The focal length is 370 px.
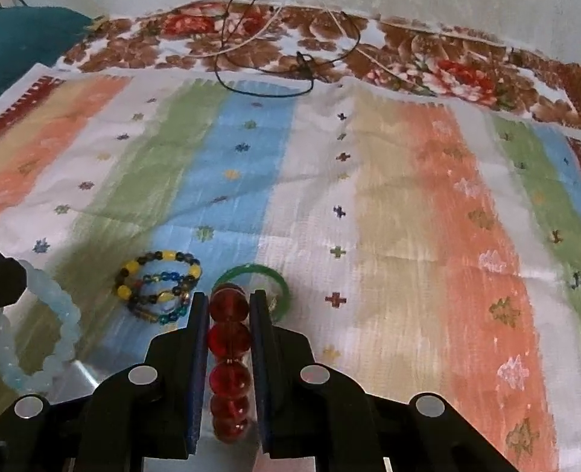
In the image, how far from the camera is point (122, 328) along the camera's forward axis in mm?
304

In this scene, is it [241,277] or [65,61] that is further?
[65,61]

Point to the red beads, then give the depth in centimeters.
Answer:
(230, 341), 11.2 centimeters

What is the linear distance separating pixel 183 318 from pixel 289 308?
0.320ft

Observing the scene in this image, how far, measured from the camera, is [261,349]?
0.301 ft

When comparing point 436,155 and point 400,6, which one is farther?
point 400,6

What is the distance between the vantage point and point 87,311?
0.31m

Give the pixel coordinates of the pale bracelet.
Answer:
(67, 323)

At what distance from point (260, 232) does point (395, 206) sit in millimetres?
168

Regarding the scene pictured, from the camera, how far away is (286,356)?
0.300 ft

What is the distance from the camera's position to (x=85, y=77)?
2.212 feet

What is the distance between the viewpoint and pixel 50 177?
17.22 inches

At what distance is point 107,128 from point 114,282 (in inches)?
12.30

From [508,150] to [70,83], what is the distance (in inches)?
34.85

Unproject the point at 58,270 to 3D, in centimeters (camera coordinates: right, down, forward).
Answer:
(-24.2, 4.0, 33.6)

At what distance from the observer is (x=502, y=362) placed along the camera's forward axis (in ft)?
1.00

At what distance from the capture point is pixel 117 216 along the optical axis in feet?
1.31

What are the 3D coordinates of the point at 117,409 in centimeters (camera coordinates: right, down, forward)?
(-3.4, 3.6, 6.4)

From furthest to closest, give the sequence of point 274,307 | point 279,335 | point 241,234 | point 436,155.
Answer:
point 436,155 → point 241,234 → point 274,307 → point 279,335

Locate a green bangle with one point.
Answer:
(256,270)
